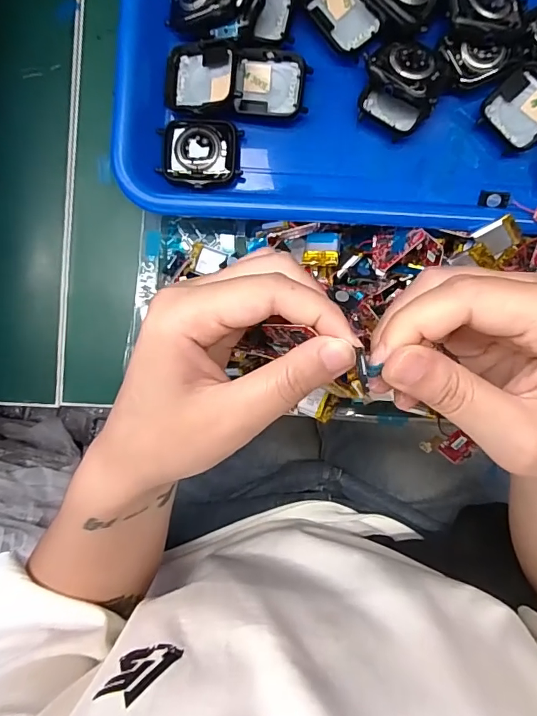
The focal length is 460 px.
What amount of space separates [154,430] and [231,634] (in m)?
0.122

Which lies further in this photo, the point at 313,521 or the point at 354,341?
the point at 313,521

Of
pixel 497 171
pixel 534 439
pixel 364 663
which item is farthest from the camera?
pixel 497 171

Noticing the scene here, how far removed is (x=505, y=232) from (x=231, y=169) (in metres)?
0.150

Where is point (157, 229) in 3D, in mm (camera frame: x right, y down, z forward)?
(-63, -75, 266)

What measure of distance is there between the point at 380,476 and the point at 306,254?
247 millimetres

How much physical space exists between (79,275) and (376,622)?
0.259 metres

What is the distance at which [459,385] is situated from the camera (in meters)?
0.159

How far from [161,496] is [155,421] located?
88 mm

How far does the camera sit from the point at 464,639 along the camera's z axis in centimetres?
23.5

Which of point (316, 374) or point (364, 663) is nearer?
point (316, 374)

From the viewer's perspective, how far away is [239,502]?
1.366 ft

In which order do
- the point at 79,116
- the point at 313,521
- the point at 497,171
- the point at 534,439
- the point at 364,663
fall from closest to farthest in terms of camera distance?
the point at 534,439, the point at 364,663, the point at 497,171, the point at 79,116, the point at 313,521

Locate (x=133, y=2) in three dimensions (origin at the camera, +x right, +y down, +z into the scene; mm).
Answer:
(-70, -186, 234)

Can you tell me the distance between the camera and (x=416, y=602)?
0.849 feet

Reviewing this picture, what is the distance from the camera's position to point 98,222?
285 mm

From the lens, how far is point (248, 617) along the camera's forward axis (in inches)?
9.53

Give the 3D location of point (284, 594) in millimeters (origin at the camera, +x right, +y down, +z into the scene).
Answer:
(10, 132, 270)

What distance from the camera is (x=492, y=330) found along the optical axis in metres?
0.153

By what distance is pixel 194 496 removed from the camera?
0.431 meters

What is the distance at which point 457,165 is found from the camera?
252 mm

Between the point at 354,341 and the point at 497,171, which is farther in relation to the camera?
the point at 497,171

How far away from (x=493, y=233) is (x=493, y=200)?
20 mm
